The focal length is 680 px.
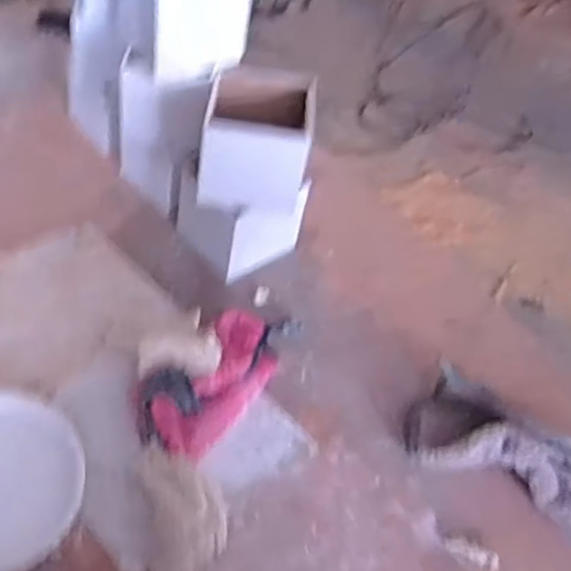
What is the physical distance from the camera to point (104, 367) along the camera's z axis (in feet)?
2.313

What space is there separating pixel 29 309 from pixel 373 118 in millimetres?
1761

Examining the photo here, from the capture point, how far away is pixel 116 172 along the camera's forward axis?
0.956 metres

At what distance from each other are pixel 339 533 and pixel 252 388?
0.163 metres

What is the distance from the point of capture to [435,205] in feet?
7.312

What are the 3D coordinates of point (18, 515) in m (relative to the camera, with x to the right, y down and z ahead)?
(-0.232, 0.199, 0.565)

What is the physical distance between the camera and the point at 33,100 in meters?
1.033

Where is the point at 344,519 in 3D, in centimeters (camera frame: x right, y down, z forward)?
(4.6, 21.7, 67.5)

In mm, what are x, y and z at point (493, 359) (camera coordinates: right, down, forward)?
(228, 84, 873)

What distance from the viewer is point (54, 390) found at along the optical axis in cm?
68.7

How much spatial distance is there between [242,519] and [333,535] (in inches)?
3.31

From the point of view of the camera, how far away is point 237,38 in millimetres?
773

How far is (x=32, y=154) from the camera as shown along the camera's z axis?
95.1 cm

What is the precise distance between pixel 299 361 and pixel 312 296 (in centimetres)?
10.3

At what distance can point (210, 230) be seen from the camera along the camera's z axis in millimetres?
817

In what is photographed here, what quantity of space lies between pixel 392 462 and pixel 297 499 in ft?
0.342

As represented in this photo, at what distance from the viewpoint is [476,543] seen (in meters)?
0.681
